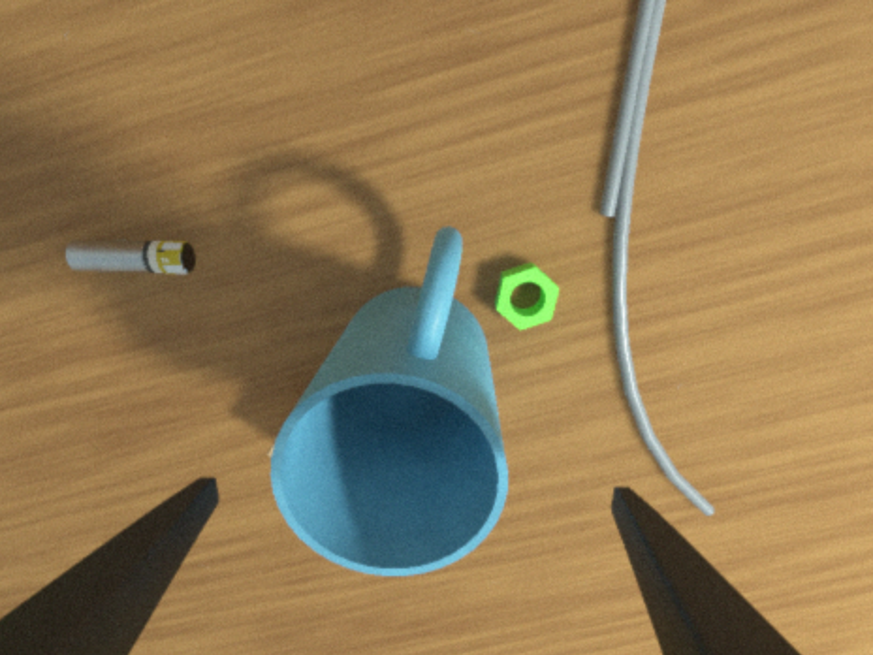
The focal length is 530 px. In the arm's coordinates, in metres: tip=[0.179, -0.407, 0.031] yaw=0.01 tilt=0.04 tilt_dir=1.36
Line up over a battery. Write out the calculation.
Battery: pixel (130, 256)
Going straight down, the gripper lands at: (433, 346)
Gap right in the picture ≈ -0.133 m
Gap up in the picture ≈ 0.041 m
Picture right, in the arm's axes = (cos(yaw), sin(yaw)) = (cos(0.01), sin(0.01)) = (1.000, 0.010)
Picture up, in the arm's axes = (-sin(yaw), cos(yaw)) = (-0.010, 1.000)
Move = gap right · picture right + gap up · picture up = -0.133 · (1.000, 0.010) + 0.041 · (-0.010, 1.000) = (-0.133, 0.040) m
Target = tip + move = (0.179, -0.407) + (-0.133, 0.040) = (0.046, -0.367) m
Length of the move = √((-0.133)² + 0.040²) = 0.139 m
Lined up before moving (within 0.02 m)? 0.139 ≥ 0.02, so no
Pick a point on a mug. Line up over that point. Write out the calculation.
Mug: pixel (397, 443)
Going straight down, the gripper lands at: (433, 346)
Gap right in the picture ≈ -0.015 m
Gap up in the picture ≈ -0.041 m
Picture right, in the arm's axes = (cos(yaw), sin(yaw)) = (cos(0.01), sin(0.01)) = (1.000, 0.010)
Picture up, in the arm's axes = (-sin(yaw), cos(yaw)) = (-0.010, 1.000)
Move = gap right · picture right + gap up · picture up = -0.015 · (1.000, 0.010) + (-0.041) · (-0.010, 1.000) = (-0.015, -0.041) m
Target = tip + move = (0.179, -0.407) + (-0.015, -0.041) = (0.164, -0.448) m
Length of the move = √((-0.015)² + (-0.041)²) = 0.044 m
Lined up before moving (within 0.02 m)? 0.044 ≥ 0.02, so no
